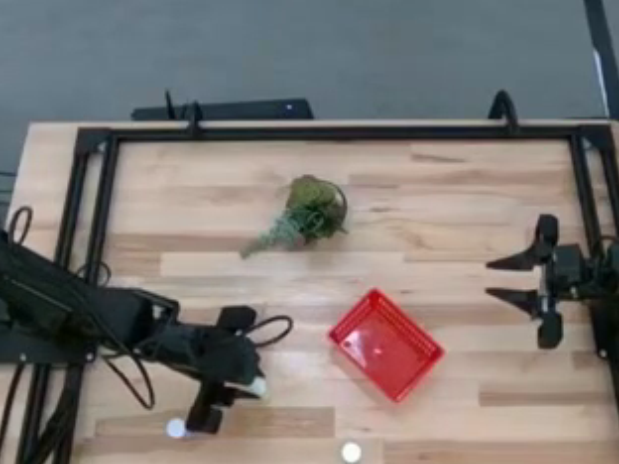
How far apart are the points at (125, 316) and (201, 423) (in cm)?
18.5
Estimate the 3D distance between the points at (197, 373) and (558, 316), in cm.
49.4
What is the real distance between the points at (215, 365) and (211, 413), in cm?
11.0
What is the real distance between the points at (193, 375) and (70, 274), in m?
0.223
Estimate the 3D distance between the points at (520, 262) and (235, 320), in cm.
42.0
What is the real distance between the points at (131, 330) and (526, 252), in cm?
54.4
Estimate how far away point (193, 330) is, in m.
0.759
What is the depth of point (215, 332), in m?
0.779
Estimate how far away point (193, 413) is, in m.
0.864
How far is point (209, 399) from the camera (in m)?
0.875
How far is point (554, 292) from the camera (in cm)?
87.6
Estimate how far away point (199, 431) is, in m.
0.845
